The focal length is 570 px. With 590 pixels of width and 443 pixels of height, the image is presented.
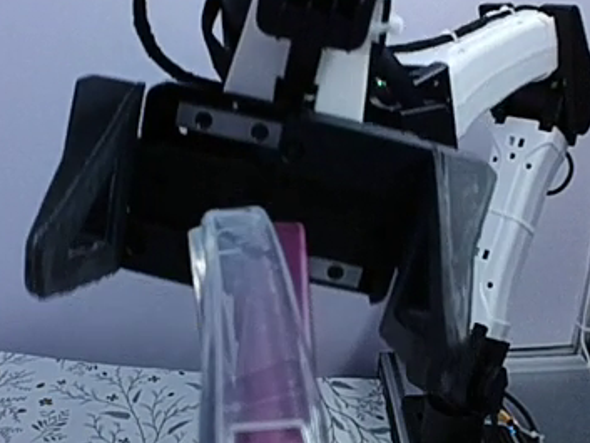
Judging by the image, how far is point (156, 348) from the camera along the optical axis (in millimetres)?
739

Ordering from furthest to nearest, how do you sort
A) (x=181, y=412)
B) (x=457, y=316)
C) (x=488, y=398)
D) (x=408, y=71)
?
1. (x=181, y=412)
2. (x=488, y=398)
3. (x=408, y=71)
4. (x=457, y=316)

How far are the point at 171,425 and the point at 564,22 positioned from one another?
0.543 m

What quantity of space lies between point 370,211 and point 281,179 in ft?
0.110

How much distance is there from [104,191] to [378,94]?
6.82 inches

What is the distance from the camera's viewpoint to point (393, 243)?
0.205 meters

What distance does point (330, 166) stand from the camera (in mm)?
184

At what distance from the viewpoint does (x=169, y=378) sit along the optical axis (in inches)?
26.18

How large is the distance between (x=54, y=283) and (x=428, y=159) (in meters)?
0.119

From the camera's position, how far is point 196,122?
19.2 centimetres

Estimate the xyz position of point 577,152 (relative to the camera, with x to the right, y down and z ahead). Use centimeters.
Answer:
(36.1, -8.5, 66.3)

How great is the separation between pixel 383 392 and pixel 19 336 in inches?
20.14

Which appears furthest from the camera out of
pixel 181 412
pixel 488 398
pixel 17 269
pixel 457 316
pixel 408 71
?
pixel 17 269

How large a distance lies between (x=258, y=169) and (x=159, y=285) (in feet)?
1.805

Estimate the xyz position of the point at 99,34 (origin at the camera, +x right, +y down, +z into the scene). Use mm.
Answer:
(-235, -226, 633)

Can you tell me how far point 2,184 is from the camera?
0.686 m

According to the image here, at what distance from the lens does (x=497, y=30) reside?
15.41 inches

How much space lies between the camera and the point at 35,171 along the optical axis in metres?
0.680

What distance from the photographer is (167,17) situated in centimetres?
62.7

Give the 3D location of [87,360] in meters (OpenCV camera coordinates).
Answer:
(-0.289, 0.196, 0.747)

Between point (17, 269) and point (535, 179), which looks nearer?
point (535, 179)

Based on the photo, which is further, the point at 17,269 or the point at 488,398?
the point at 17,269
